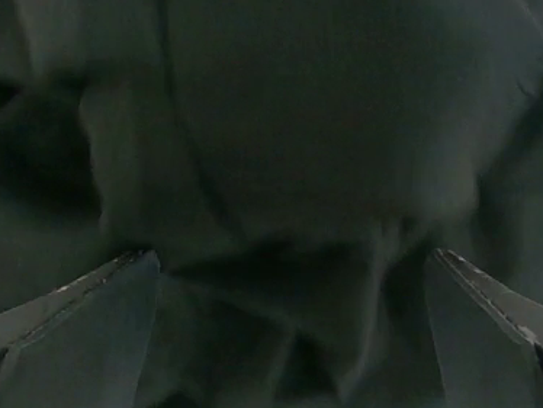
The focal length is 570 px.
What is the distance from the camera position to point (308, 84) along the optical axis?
146 mm

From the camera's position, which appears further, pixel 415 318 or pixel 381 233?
pixel 415 318

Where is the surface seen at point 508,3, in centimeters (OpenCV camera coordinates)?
(6.9, -5.8, 16.0)

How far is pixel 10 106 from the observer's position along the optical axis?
0.646 ft

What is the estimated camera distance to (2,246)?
0.659ft

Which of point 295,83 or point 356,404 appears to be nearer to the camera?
point 295,83

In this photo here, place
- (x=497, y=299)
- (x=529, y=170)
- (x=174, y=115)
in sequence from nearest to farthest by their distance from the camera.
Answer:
(x=497, y=299) → (x=174, y=115) → (x=529, y=170)

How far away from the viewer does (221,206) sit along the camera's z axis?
0.513 feet

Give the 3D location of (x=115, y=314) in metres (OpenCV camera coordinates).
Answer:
(-0.032, 0.023, 0.123)

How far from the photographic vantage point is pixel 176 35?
134mm

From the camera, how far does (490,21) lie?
0.156m

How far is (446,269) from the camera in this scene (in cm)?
12.7

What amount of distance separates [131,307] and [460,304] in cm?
7.3

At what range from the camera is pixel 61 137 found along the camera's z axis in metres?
0.199

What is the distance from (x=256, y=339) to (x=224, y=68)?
0.106 m

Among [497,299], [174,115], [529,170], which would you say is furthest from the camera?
[529,170]

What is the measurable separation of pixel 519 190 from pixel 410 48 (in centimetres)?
8.7

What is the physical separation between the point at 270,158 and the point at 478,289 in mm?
66

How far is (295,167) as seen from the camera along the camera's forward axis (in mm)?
154

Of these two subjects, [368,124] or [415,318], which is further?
[415,318]

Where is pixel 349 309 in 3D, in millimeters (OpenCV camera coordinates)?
(25, 34, 184)

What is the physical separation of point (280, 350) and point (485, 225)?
8.9cm
